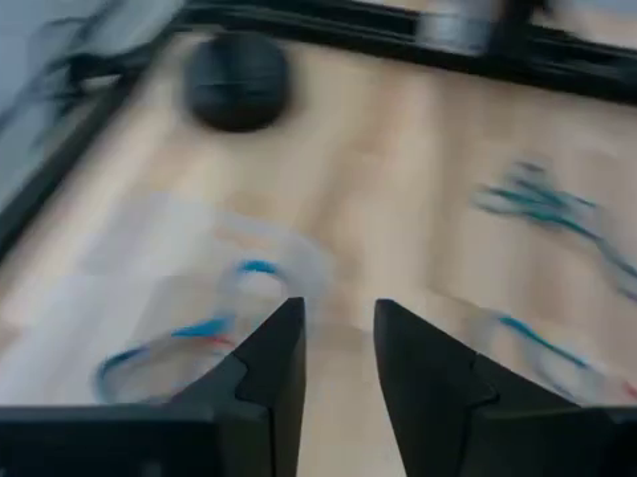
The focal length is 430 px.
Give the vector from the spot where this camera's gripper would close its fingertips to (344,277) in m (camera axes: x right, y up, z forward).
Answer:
(0.014, -0.010, 0.224)

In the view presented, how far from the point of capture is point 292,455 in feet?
0.267

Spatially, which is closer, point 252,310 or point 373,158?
point 252,310

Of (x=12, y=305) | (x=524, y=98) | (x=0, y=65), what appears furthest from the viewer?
(x=0, y=65)

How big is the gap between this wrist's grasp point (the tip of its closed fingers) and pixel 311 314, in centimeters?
20.9

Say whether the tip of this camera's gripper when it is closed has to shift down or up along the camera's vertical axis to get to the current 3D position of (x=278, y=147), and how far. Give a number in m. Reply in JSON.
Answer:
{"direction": "up", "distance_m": 0.106}

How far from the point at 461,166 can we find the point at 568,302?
0.148 m

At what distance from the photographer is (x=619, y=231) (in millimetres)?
371

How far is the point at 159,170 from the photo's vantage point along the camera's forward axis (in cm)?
38.3

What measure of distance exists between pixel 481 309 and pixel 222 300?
7.60 inches

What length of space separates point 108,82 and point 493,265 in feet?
1.308

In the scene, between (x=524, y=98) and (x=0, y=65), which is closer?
(x=524, y=98)

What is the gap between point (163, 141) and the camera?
0.402 m

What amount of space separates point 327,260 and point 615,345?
0.217 m

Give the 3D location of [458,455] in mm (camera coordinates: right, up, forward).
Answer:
(20, -32, 63)

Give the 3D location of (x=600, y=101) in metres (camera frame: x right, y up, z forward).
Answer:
(0.296, 0.144, 0.461)

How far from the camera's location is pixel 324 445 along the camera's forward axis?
267 mm

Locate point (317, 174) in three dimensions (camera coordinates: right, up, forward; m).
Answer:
(-0.001, 0.058, 0.389)

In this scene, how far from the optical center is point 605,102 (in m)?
0.460

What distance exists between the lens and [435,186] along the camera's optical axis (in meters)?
0.388

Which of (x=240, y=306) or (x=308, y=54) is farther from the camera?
(x=308, y=54)

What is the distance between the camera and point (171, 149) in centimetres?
39.7

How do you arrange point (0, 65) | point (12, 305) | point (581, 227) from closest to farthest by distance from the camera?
point (12, 305)
point (581, 227)
point (0, 65)

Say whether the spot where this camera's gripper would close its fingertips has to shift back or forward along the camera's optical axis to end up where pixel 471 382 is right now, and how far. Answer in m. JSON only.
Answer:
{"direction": "back", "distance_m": 0.044}

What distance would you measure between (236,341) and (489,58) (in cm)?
39.2

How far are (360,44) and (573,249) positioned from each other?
307 mm

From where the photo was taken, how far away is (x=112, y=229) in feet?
1.134
